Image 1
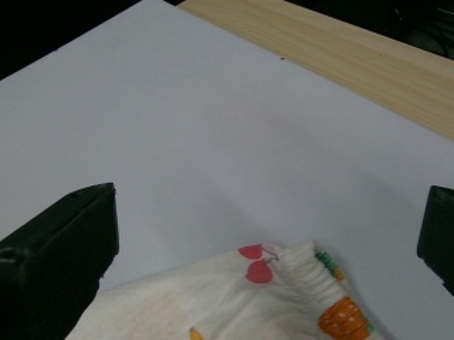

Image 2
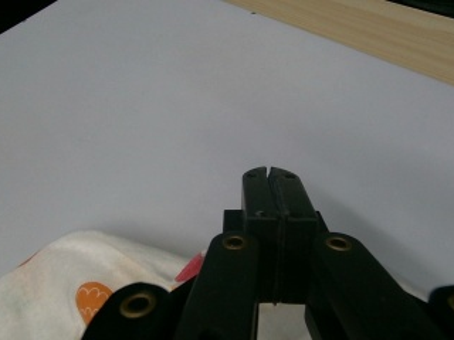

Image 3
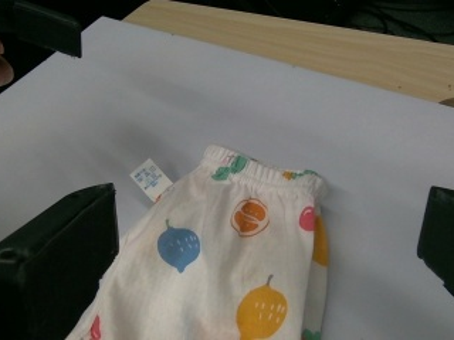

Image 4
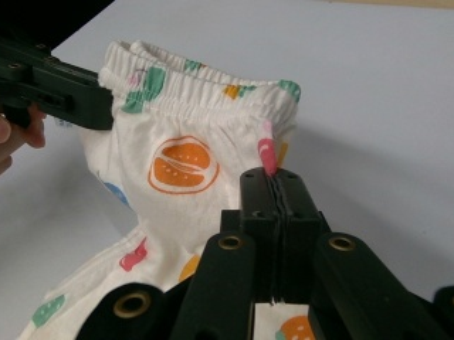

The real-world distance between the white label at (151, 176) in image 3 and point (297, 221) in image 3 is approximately 12.3 cm.
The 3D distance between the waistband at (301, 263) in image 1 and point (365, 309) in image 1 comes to 3.6 cm.
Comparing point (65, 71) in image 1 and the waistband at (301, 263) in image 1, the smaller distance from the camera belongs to the waistband at (301, 263) in image 1.
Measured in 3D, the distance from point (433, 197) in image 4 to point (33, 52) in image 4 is 22.6 cm.
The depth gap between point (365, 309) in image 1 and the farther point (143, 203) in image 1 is 5.6 cm.
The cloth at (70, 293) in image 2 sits 14.9 cm from the camera.
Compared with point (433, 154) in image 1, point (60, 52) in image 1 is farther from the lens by 14.4 cm.
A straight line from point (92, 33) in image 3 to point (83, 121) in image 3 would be 22.6 cm long.
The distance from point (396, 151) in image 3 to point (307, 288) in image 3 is 12.0 cm.
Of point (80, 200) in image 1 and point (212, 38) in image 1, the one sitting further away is point (212, 38) in image 1.
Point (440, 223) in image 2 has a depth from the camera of 13.8 cm.
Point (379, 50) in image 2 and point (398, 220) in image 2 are 15.7 cm apart.
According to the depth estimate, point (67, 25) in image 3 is 20.0 cm from the camera.
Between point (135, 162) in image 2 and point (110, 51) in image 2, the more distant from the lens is point (110, 51) in image 2.
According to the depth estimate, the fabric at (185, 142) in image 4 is 13.4 cm from the camera.
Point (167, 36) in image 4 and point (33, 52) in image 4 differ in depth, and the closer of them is point (33, 52) in image 4.
